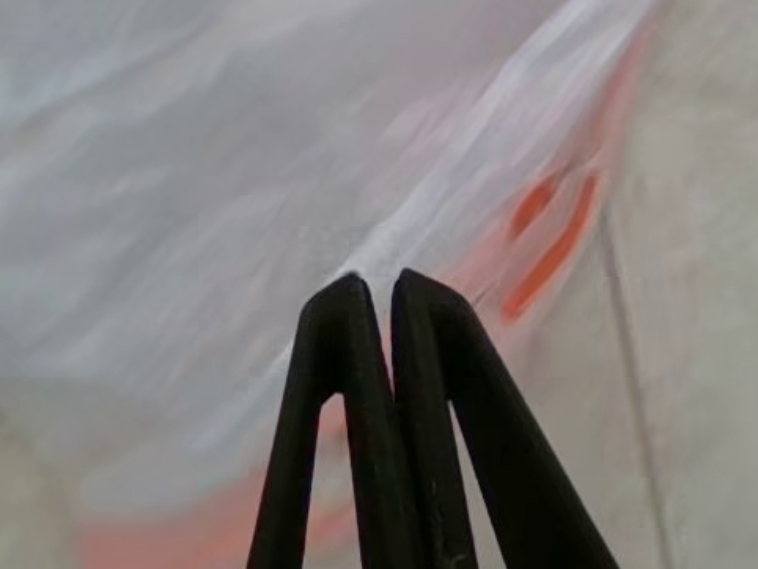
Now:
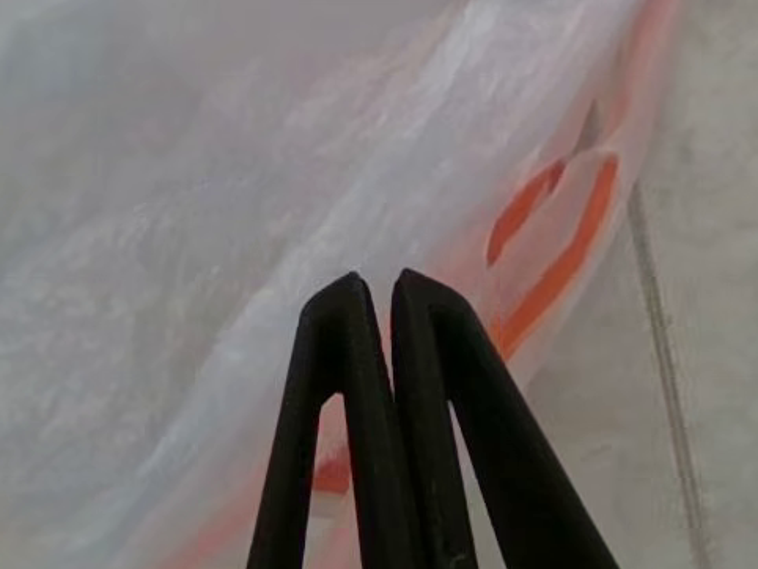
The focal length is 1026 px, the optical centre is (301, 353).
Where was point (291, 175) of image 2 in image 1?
[382, 170]
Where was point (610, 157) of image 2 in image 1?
[592, 172]
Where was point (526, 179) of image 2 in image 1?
[536, 182]
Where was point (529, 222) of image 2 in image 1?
[537, 213]
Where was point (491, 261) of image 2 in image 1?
[510, 243]
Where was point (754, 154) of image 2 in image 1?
[686, 189]
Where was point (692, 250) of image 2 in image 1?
[644, 256]
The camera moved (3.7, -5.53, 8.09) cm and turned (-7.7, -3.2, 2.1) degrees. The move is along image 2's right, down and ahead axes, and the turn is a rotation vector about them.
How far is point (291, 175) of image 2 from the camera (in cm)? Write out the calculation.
In image 1: (382, 170)
Lens distortion: small
With the camera's turn undone = (382, 170) rotated by (7.7, 3.2, -2.1) degrees = (434, 18)
Shift in y = 18 − 175 = -157 px
Pixels from centre = 18 − 353 = -335 px
Depth = (focal length × move down − pixels from centre × move ahead) / shift = (1026 × (-5.53) − (-335) × 8.09) / (-157) = (-5673.78 − (-2710.15)) / (-157) = -2963.63 / (-157) = 18.9 cm
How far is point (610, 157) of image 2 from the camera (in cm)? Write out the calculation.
In image 1: (592, 172)
Lens distortion: small
With the camera's turn undone = (592, 172) rotated by (7.7, 3.2, -2.1) degrees = (657, 8)
Shift in y = 8 − 157 = -149 px
Pixels from centre = 8 − 353 = -345 px
Depth = (focal length × move down − pixels from centre × move ahead) / shift = (1026 × (-5.53) − (-345) × 8.09) / (-149) = (-5673.78 − (-2791.05)) / (-149) = -2882.73 / (-149) = 19.3 cm
